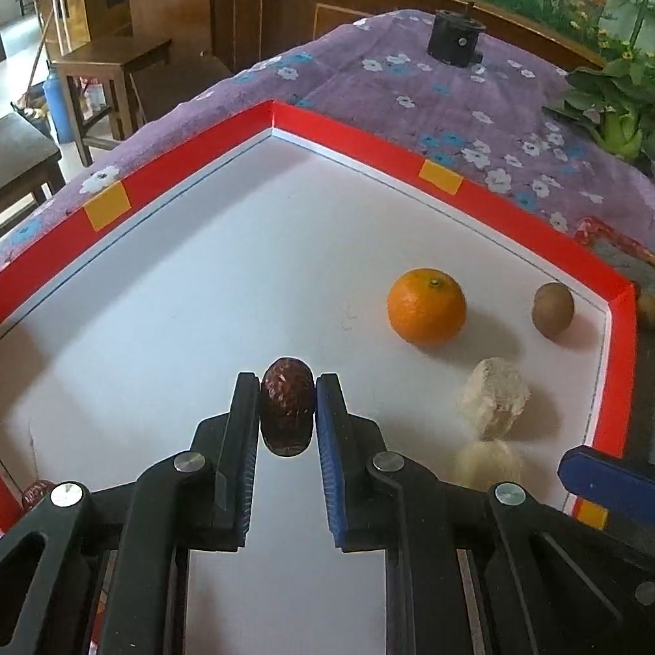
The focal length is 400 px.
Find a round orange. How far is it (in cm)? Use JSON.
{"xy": [425, 299], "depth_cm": 14.8}
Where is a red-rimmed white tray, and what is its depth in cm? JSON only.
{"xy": [262, 241], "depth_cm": 20.1}
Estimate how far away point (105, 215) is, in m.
0.189
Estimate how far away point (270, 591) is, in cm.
10.6
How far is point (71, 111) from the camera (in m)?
1.237
